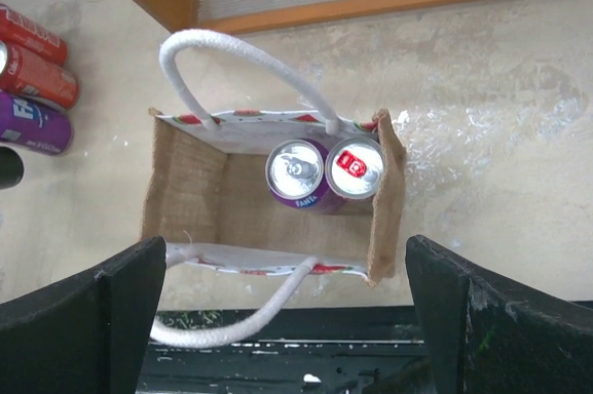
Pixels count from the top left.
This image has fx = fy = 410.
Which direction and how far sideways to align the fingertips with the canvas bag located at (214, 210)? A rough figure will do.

Left: 0.08 m.

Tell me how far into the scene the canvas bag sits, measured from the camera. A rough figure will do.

0.47 m.

